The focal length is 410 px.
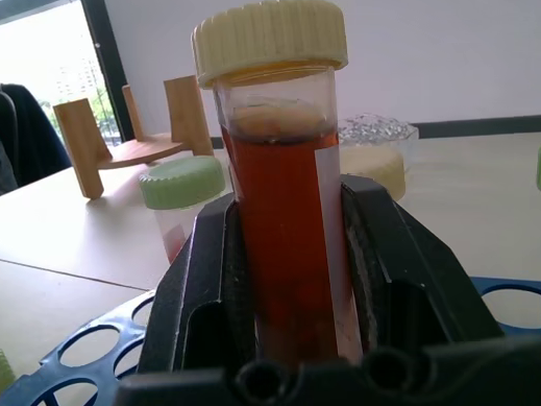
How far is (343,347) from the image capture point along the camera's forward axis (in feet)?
0.30

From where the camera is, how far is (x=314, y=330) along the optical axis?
0.289ft

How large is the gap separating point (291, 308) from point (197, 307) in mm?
28

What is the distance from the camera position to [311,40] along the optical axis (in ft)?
0.24

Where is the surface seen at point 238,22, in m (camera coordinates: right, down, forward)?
(-0.006, -0.031, 0.071)

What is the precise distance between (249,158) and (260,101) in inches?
0.42

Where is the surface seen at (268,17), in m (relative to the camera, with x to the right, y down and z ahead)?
(0.000, -0.032, 0.070)

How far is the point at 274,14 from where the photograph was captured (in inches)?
2.76

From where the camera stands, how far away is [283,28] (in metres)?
0.07

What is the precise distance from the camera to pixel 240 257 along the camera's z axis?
0.267 ft

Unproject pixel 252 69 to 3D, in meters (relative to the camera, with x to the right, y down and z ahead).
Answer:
(-0.003, -0.024, 0.074)

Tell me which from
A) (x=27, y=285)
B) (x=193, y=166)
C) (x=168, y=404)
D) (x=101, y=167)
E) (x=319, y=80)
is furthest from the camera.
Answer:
(x=101, y=167)

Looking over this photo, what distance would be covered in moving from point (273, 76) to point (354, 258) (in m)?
0.04

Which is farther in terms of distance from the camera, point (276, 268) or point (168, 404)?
point (276, 268)

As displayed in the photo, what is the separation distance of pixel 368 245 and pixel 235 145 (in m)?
0.03

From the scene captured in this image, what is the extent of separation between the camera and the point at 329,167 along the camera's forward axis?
0.265 ft

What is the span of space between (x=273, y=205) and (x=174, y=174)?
8.7 centimetres

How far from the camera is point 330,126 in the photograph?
0.08 metres

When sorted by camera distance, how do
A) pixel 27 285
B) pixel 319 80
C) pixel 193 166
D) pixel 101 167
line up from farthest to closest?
pixel 101 167 → pixel 27 285 → pixel 193 166 → pixel 319 80

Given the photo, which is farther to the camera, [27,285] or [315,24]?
[27,285]

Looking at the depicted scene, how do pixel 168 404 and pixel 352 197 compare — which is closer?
pixel 168 404

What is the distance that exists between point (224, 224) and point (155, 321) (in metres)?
0.02

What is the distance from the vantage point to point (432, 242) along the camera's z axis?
0.233ft
